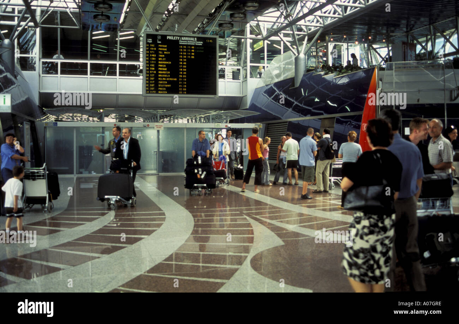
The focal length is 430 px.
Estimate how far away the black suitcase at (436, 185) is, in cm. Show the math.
Opposite edges: (421, 185), (452, 185)
True size ≈ 32.6 cm
Size in pixels = 452 - 421 = 31 px
Depth = focal length · true size / size in pixels = 430 · 32.6 / 31 = 452.2 cm
